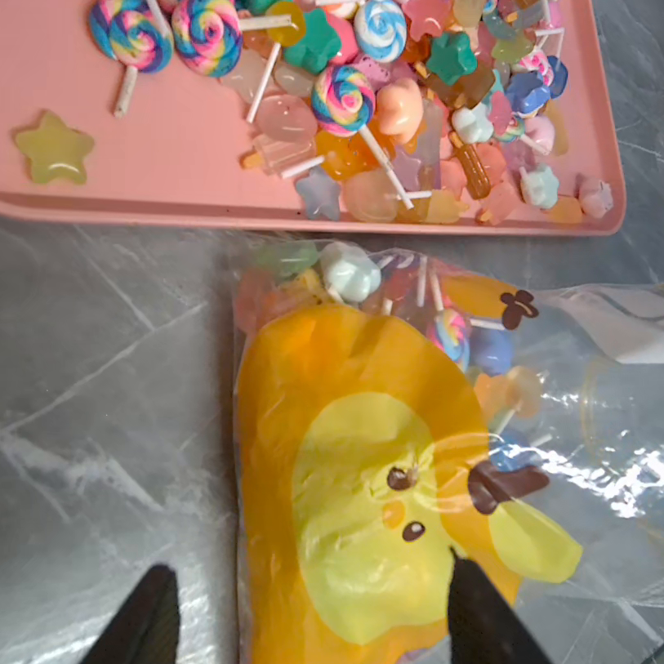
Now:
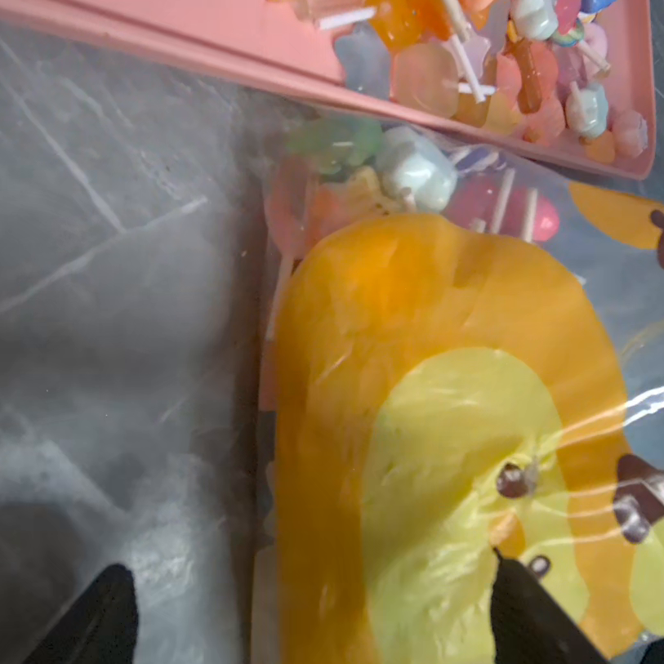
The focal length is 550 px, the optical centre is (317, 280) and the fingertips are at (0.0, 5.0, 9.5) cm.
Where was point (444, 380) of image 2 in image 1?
[347, 414]
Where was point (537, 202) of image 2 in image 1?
[438, 286]
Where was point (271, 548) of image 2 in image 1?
[243, 532]
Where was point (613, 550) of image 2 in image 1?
[471, 519]
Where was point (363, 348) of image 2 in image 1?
[291, 395]
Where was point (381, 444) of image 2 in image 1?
[304, 458]
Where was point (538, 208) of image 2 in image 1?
[439, 290]
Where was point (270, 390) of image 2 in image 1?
[238, 427]
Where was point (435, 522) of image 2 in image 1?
[341, 508]
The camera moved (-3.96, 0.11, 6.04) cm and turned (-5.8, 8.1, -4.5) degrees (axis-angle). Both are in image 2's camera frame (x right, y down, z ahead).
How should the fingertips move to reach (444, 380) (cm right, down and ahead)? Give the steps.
Match in image 1: (347, 414)
Lens distortion: small
Corrected for the turn = (347, 414) rotated by (5.8, -8.1, 4.5) degrees = (261, 355)
Shift in x = 261 − 444 = -183 px
Pixels from centre = 261 − 317 = -56 px
Depth = (focal length × move right − pixels from centre × move ahead) / shift = (550 × (-3.96) − (-56) × 6.04) / (-183) = (-2178 − (-338.24)) / (-183) = -1839.76 / (-183) = 10.1 cm
Right of the camera = (x − centre x) × depth / focal length = (444 − 317) × 10.1 / 550 = 2.3 cm
Down from the camera = (y − centre y) × depth / focal length = (380 − 280) × 10.1 / 550 = 1.8 cm
From the fingertips = (right, down, depth) − fingertips = (2.3, 1.8, 10.1) − (0.0, 5.0, 9.5) = (2.3, -3.2, 0.6) cm
Would the fingertips close on that exact spot? no
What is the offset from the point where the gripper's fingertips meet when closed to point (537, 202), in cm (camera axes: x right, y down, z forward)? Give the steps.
Match in image 1: (438, 286)
Lens distortion: small
Corrected for the turn = (438, 286) rotated by (5.8, -8.1, 4.5) degrees = (360, 237)
Shift in x = 360 − 537 = -177 px
Pixels from centre = 360 − 317 = 43 px
Depth = (focal length × move right − pixels from centre × move ahead) / shift = (550 × (-3.96) − 43 × 6.04) / (-177) = (-2178 − 259.72) / (-177) = -2437.72 / (-177) = 13.8 cm
Right of the camera ≈ 5.5 cm
Down from the camera ≈ -1.8 cm
From the fingertips = (right, down, depth) − fingertips = (5.5, -1.8, 13.8) − (0.0, 5.0, 9.5) = (5.5, -6.8, 4.3) cm
Would the fingertips close on that exact spot? no
